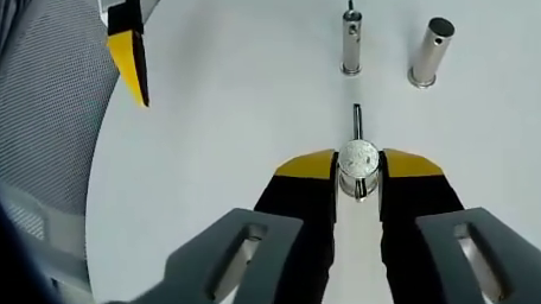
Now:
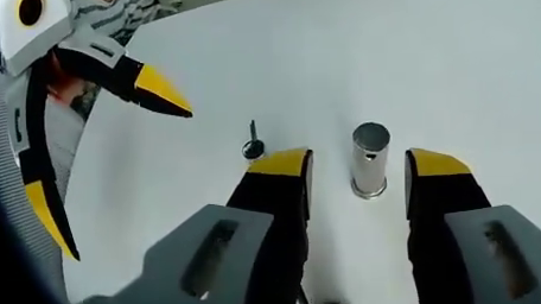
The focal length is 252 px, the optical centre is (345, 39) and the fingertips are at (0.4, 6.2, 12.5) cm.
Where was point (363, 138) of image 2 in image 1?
[435, 26]
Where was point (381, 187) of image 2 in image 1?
[430, 80]
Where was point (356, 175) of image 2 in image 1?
[415, 63]
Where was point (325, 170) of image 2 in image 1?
[386, 56]
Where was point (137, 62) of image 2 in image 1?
out of view
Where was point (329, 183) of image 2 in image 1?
[387, 68]
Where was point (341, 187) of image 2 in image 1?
[397, 72]
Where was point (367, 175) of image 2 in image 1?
[426, 63]
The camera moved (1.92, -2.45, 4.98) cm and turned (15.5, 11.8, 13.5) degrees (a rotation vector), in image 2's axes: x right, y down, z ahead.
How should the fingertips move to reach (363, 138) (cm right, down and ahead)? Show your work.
In image 1: (435, 26)
Lens distortion: too large to triangulate
Depth by eye ≈ 12.1 cm
Right of the camera ≈ 0.9 cm
Down from the camera ≈ 5.1 cm
From the fingertips = (right, down, depth) - fingertips = (0.9, 5.1, 12.1) - (0.4, 6.2, 12.5) = (0.5, -1.1, -0.4) cm
Would closing now pinch that exact spot? maybe
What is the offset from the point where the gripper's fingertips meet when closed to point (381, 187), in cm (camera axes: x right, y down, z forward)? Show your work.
In image 1: (430, 80)
Lens distortion: too large to triangulate
Depth by eye ≈ 14.8 cm
Right of the camera ≈ 2.4 cm
Down from the camera ≈ 10.0 cm
From the fingertips = (right, down, depth) - fingertips = (2.4, 10.0, 14.8) - (0.4, 6.2, 12.5) = (2.0, 3.8, 2.3) cm
Would closing now pinch that exact spot? no
